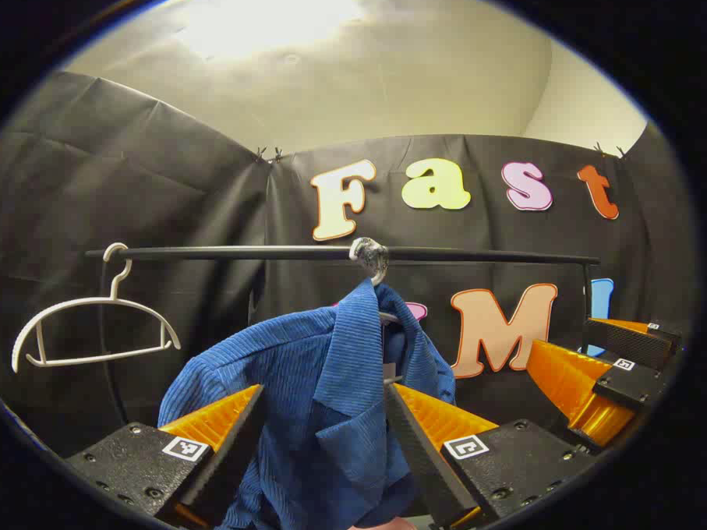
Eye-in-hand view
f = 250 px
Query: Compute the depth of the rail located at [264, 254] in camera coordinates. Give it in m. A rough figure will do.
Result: Close to 0.26 m.
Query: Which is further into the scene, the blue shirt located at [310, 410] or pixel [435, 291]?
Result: Pixel [435, 291] lies farther out.
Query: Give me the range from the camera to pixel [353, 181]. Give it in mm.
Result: About 856 mm from the camera.
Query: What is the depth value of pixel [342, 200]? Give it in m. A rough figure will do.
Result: I'd say 0.86 m.
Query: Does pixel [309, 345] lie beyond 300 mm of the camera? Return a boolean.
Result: false
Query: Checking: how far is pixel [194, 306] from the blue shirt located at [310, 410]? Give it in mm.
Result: Close to 678 mm.
